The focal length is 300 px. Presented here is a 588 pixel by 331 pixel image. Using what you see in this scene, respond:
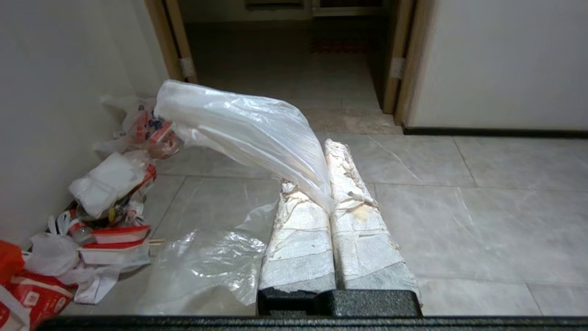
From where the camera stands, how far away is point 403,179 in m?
1.231

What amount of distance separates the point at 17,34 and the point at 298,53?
5.994 feet

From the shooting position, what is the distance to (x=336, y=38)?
267.0cm

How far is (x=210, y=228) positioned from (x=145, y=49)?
87.4 cm

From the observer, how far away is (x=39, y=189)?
101.5 cm

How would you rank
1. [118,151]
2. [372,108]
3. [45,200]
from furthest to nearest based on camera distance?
[372,108] → [118,151] → [45,200]

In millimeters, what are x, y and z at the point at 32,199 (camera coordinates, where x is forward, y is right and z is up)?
(994, -877, -105)

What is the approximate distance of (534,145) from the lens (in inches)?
53.79

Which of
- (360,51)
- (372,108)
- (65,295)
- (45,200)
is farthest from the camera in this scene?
(360,51)

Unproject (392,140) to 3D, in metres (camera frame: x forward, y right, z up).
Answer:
(1.442, 0.474, 0.134)

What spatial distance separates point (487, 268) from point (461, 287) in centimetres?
12.1

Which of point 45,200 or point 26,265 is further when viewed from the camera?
point 45,200

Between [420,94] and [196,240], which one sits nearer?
[196,240]

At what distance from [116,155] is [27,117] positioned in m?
0.296

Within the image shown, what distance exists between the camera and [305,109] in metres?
1.687

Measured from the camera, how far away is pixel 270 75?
212.0 cm

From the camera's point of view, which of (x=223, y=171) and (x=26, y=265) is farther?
(x=223, y=171)

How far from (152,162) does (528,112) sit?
1.698 metres

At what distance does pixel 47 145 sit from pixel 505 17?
1.727 metres

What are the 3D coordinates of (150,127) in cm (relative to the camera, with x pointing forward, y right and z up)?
(132.5, -64.2, 18.1)

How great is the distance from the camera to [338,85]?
1.938m

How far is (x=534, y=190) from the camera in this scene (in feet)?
3.781

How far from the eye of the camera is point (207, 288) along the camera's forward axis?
901 millimetres
